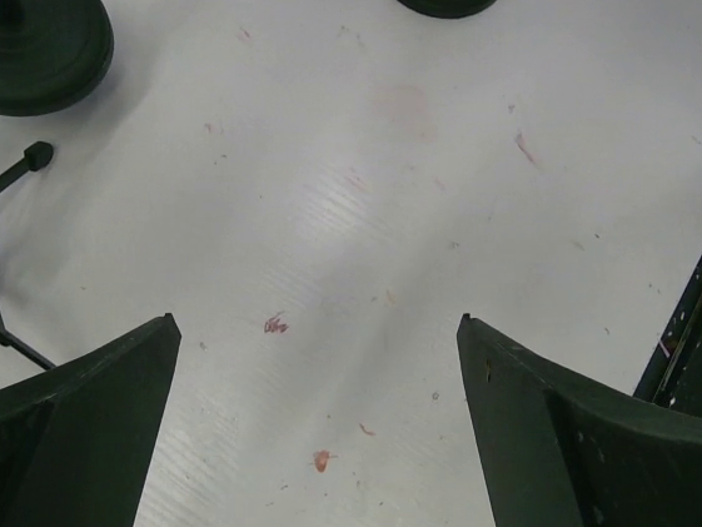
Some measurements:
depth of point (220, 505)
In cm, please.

30.0 centimeters

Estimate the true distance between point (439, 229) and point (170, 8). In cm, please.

27.0 centimeters

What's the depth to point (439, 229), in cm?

35.8 centimeters

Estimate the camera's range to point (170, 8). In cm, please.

37.8 centimeters

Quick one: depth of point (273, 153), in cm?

35.9 centimeters

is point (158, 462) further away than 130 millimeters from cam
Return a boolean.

True

